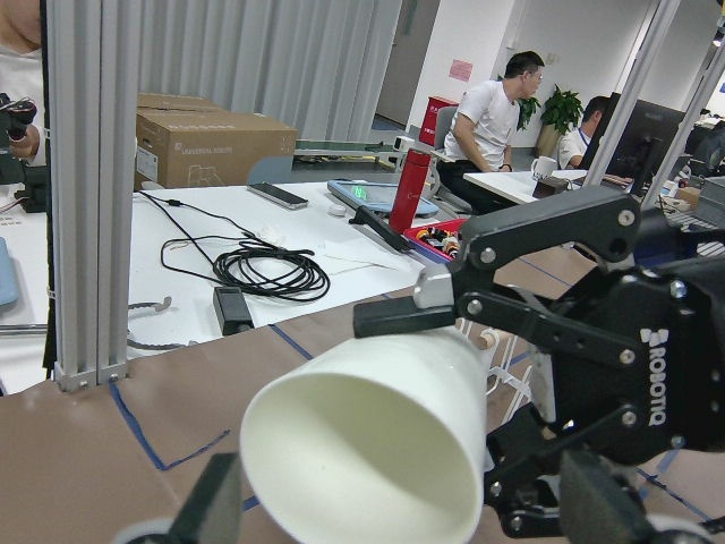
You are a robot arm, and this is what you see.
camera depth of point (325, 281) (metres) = 1.07
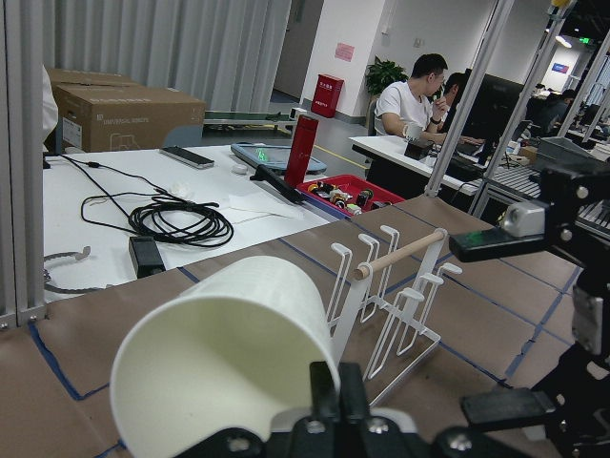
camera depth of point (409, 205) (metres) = 1.29
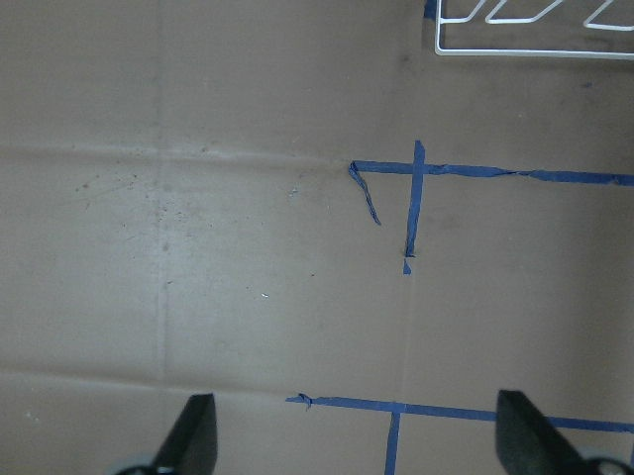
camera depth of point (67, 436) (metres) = 0.51
